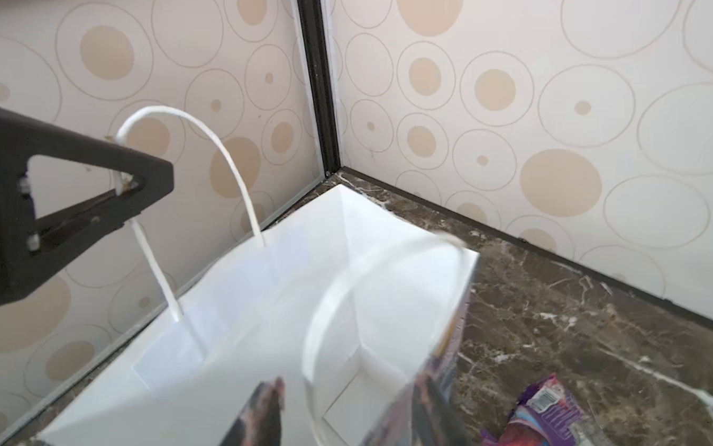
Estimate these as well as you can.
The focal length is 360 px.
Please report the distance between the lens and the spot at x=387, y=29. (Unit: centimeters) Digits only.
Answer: 54.9
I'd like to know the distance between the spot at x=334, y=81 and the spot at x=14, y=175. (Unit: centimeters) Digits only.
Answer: 61.8
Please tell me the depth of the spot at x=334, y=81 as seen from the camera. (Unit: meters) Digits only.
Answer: 0.681
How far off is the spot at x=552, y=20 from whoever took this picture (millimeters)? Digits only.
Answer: 413
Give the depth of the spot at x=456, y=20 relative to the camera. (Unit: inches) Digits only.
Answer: 18.9
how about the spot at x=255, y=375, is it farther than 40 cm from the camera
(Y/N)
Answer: N
